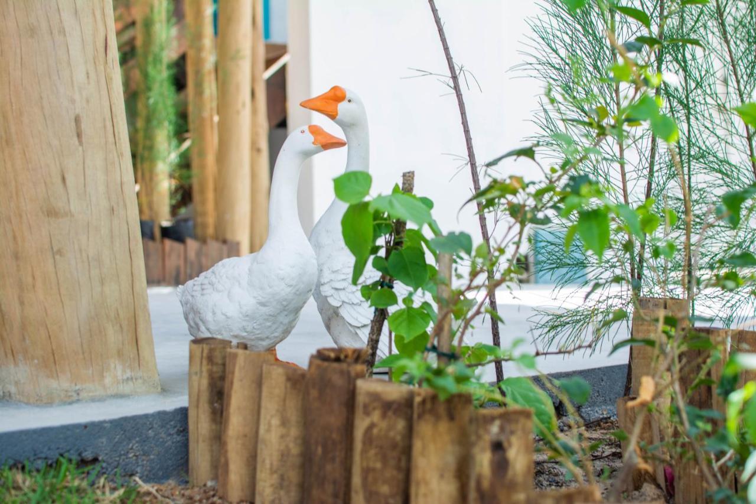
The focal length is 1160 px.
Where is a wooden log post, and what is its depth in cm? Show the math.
Location: (331, 422)
Edge pixels: (323, 503), (337, 348)
Size in pixels = sqrt((337 - 323)^2 + (503 - 348)^2) = 156 px
Actual size: about 27.5 cm
Depth = focal length * actual size / size in pixels = 1160 * 27.5 / 156 = 204.5 cm
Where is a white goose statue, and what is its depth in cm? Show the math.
Location: (329, 235)
Edge pixels: (341, 88), (348, 347)
Size in pixels = sqrt((348 - 341)^2 + (347 - 88)^2) = 259 px
Actual size: about 63.2 cm
Depth = focal length * actual size / size in pixels = 1160 * 63.2 / 259 = 283.1 cm
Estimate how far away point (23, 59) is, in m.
2.415
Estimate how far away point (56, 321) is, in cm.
242.9
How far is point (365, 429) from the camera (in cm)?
199.6
